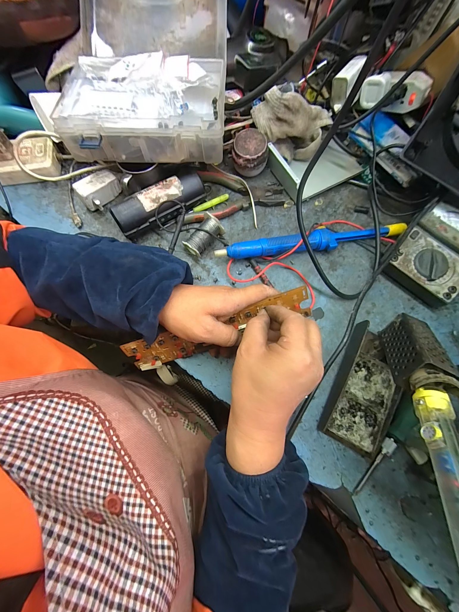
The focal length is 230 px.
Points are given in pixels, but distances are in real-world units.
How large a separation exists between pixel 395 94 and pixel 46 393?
649 millimetres

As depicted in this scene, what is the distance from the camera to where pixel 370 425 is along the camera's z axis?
0.302m

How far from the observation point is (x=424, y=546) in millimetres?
268

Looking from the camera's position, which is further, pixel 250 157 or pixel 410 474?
pixel 250 157

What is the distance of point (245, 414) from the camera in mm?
219

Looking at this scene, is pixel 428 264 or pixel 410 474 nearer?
pixel 410 474

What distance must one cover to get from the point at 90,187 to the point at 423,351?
0.496m

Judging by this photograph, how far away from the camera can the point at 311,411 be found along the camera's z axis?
31.2cm

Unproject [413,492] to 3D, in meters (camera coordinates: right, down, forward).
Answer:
(0.228, 0.231, 0.285)

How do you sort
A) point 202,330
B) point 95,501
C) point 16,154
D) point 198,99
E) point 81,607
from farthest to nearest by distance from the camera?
1. point 16,154
2. point 198,99
3. point 202,330
4. point 95,501
5. point 81,607

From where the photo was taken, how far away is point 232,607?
20.7 centimetres

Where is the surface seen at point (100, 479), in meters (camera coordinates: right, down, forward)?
(-0.105, 0.141, 0.187)

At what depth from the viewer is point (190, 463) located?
30.1 centimetres

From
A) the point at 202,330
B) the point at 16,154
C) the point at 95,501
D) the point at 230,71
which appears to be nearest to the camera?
the point at 95,501

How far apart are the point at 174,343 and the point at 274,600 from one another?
26.2cm

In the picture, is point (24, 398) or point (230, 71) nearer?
point (24, 398)

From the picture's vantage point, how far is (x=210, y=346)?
0.313 m

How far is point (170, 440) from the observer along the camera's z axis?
30.2 cm

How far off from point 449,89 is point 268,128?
256 millimetres

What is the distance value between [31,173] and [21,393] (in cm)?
39.8

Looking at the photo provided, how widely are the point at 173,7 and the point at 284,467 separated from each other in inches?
26.84

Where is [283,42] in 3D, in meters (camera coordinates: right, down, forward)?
(0.102, -0.492, 0.431)

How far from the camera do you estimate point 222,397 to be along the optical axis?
313mm
